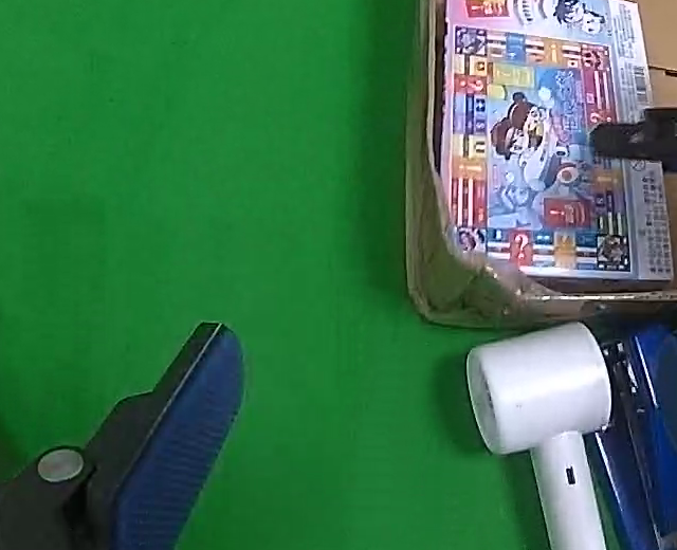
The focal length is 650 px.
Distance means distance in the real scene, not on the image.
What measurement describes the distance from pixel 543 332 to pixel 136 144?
0.228 meters

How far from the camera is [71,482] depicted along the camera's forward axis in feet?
0.256

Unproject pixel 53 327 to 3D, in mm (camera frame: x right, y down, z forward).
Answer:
(-143, 31, 308)

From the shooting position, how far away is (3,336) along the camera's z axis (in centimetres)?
30.5

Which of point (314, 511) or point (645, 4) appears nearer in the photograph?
point (314, 511)

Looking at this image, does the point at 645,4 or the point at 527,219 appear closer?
the point at 527,219

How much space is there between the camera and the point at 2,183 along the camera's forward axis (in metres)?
0.329

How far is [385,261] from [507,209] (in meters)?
0.066

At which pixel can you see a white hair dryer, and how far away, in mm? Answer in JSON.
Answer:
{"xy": [538, 398], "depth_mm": 259}

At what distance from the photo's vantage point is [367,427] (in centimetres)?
29.8

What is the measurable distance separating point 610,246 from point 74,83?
0.305 m

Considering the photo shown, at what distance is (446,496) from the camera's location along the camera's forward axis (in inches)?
11.32

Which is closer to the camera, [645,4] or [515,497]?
[515,497]

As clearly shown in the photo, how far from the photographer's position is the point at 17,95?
1.132ft

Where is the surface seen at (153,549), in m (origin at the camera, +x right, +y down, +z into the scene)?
(-0.026, 0.038, 0.081)

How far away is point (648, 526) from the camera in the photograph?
0.275 meters

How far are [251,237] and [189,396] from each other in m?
0.230

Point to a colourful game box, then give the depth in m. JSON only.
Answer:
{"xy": [549, 123], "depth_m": 0.294}

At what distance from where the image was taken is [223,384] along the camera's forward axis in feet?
0.356
